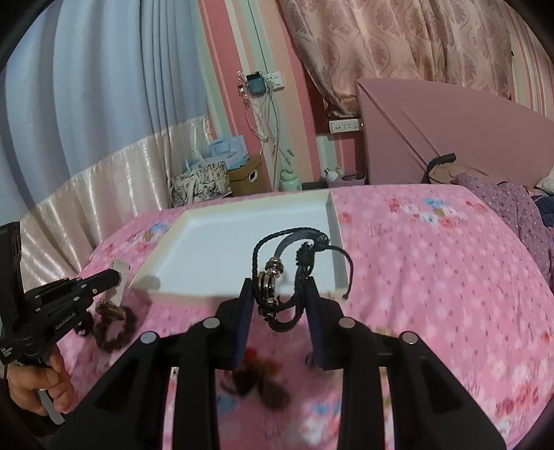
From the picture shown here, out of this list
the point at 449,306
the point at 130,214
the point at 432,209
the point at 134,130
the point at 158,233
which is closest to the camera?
the point at 449,306

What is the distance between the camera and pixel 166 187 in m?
0.707

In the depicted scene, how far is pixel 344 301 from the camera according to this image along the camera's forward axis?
0.750 feet

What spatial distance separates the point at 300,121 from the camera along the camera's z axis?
3.167ft

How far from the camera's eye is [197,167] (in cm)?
89.7

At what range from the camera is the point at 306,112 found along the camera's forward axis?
0.932m

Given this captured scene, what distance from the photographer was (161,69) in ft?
1.922

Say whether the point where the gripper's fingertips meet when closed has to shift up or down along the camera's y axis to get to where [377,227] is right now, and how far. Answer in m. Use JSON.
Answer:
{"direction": "up", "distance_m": 0.036}

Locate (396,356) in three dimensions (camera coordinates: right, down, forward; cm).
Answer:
(4.2, 4.6, 5.7)

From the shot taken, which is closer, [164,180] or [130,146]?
[130,146]

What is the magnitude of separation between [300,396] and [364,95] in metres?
1.020

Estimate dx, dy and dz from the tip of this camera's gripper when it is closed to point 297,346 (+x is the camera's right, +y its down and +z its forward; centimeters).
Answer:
(1.9, 8.8, 7.0)

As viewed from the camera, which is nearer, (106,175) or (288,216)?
(288,216)

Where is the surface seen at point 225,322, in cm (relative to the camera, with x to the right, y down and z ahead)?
(-2.1, 3.8, 7.8)

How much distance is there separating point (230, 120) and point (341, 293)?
1.086m

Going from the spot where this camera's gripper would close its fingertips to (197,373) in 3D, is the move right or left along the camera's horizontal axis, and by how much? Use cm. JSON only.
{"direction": "left", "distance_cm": 2.5}

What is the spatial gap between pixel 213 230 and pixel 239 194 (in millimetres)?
537

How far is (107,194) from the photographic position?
0.526m

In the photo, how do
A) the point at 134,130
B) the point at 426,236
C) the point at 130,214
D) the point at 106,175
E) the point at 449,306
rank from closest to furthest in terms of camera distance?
the point at 449,306 < the point at 426,236 < the point at 106,175 < the point at 134,130 < the point at 130,214

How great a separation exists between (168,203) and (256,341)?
2.173 ft

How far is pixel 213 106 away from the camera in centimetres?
98.7

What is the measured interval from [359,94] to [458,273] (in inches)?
34.09

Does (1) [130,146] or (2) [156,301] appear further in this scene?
(1) [130,146]

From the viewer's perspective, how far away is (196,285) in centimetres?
30.7

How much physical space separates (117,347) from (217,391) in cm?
18.3

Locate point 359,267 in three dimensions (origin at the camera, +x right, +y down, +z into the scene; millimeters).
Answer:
(110, 53, 268)

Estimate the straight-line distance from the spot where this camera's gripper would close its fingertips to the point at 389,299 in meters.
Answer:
0.160
